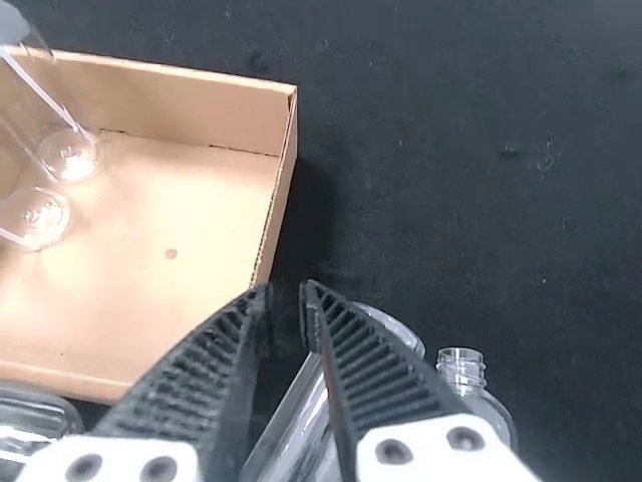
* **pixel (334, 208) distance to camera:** 9.6 in
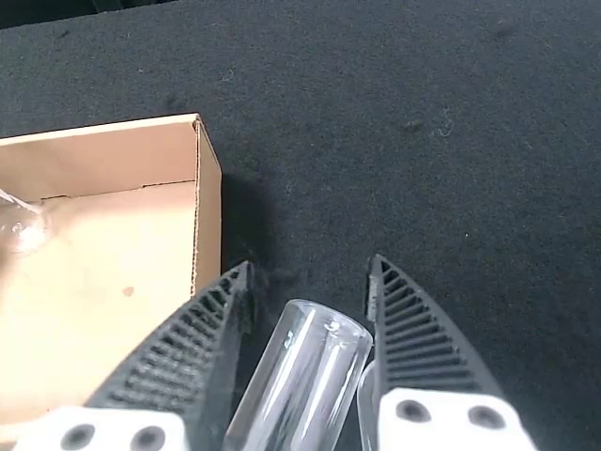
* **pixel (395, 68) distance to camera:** 11.4 in
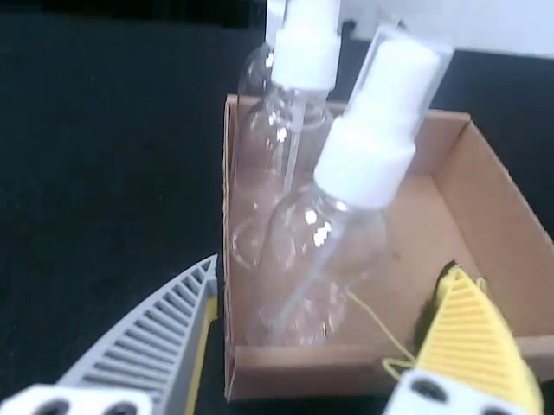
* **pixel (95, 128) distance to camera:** 10.6 in
